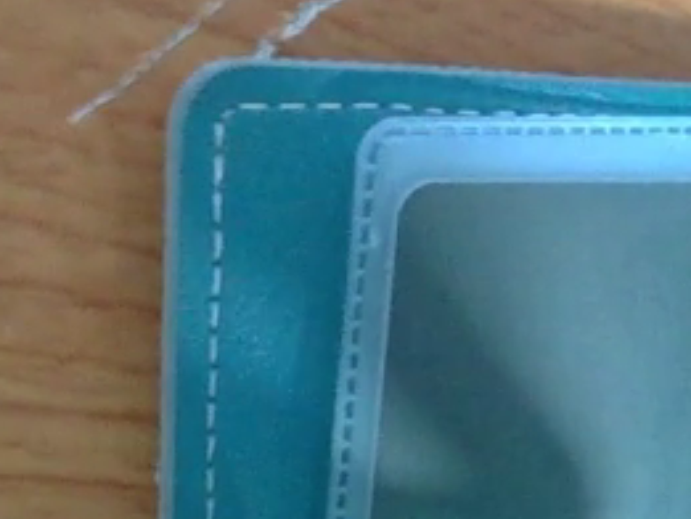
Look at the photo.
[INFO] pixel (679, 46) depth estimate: 10.0 centimetres
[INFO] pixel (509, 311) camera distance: 9.1 centimetres
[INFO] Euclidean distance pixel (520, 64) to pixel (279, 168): 2.6 centimetres
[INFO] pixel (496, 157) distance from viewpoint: 8.6 centimetres
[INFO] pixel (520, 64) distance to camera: 9.4 centimetres
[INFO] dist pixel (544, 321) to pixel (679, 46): 3.1 centimetres
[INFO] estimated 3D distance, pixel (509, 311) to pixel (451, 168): 1.5 centimetres
